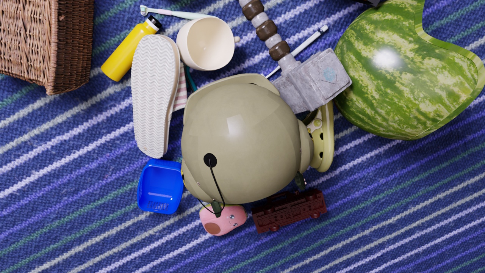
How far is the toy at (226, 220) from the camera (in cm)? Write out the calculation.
Edge pixels: (201, 222), (247, 216)
Real span ≈ 11.0 cm
Span in the image = √((247 − 201)² + (222 − 216)²) = 46 px
Focal length ≈ 350 px
Distance from the camera = focal length × real span ÷ span in the image = 350 × 11.0 ÷ 46 = 83.7 cm
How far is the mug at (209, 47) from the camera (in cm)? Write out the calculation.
Edge pixels: (176, 42), (235, 42)
Real span ≈ 11.4 cm
Span in the image = 235 − 176 = 59 px
Distance from the camera = focal length × real span ÷ span in the image = 350 × 11.4 ÷ 59 = 67.6 cm
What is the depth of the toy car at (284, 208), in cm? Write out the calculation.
Edge pixels: (253, 219), (324, 197)
Real span ≈ 17.6 cm
Span in the image = √((324 − 253)² + (219 − 197)²) = 74 px
Distance from the camera = focal length × real span ÷ span in the image = 350 × 17.6 ÷ 74 = 83.2 cm
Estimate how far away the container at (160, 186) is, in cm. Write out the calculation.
Edge pixels: (160, 159), (160, 213)
Real span ≈ 12.1 cm
Span in the image = 213 − 159 = 54 px
Distance from the camera = focal length × real span ÷ span in the image = 350 × 12.1 ÷ 54 = 78.4 cm
